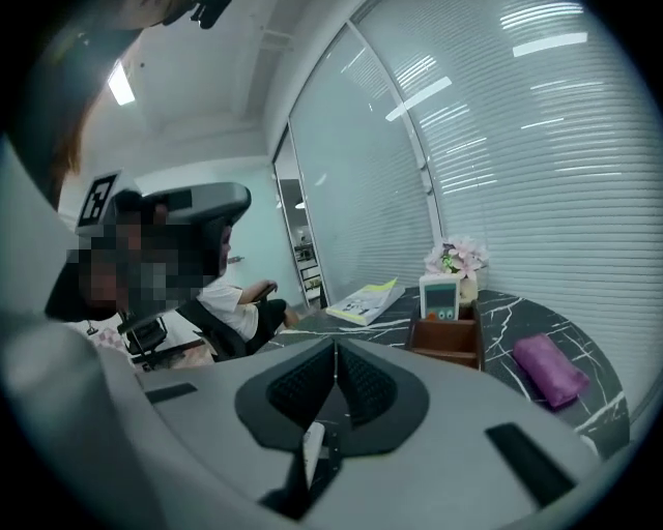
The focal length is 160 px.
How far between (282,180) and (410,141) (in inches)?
83.87

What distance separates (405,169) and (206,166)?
8.270 feet

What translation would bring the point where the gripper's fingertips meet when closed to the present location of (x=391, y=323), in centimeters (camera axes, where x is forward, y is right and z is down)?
(30.2, 16.6, 12.0)

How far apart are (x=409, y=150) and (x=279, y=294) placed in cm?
220.5

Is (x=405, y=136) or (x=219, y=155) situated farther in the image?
(x=219, y=155)

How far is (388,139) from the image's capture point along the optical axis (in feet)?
1.923

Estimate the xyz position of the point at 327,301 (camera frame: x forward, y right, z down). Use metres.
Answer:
(1.590, -0.067, 0.412)

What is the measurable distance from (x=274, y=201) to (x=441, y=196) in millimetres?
2166

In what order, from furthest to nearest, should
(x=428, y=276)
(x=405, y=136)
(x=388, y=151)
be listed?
(x=388, y=151) → (x=405, y=136) → (x=428, y=276)

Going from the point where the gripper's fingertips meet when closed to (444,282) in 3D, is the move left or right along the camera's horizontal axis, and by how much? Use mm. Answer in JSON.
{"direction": "right", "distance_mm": 165}

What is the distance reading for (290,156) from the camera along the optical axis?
74.16 inches

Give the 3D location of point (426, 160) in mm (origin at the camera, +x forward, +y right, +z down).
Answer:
(485, 351, -387)

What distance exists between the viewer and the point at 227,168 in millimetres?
1769

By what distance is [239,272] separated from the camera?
1910 millimetres

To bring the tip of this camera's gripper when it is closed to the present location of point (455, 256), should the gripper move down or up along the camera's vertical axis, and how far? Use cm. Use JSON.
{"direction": "up", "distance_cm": 6.9}

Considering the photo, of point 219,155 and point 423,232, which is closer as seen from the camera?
point 423,232

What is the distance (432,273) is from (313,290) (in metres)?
2.494

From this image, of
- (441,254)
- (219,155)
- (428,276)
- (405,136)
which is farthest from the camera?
(219,155)

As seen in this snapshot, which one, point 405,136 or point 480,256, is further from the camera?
point 405,136

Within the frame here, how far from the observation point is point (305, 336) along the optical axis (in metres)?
0.430

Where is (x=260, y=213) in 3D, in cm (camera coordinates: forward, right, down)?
(202.4, -103.5, -68.0)

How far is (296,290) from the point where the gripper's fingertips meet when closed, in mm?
2319

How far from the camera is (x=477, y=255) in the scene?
1.070 feet

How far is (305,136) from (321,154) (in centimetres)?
35.4

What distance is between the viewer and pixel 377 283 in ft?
3.026

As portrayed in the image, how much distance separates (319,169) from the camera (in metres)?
1.103

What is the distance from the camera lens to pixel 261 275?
6.741 ft
